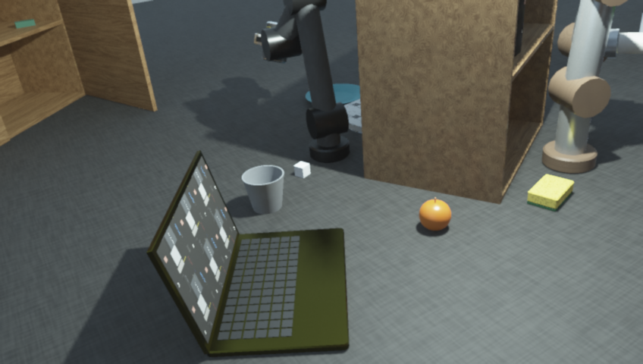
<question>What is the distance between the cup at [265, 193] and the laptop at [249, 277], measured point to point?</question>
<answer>About 0.222 metres.</answer>
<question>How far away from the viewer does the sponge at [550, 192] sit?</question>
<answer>About 1.071 metres.</answer>
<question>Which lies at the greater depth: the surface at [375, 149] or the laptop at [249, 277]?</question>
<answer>The surface at [375, 149].</answer>
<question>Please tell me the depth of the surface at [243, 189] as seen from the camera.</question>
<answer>About 1.247 metres.</answer>
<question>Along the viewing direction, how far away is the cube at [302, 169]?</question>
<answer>About 1.264 metres.</answer>
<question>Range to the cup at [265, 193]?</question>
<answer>About 1.111 metres.</answer>
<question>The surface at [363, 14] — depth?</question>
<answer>About 1.067 metres.</answer>
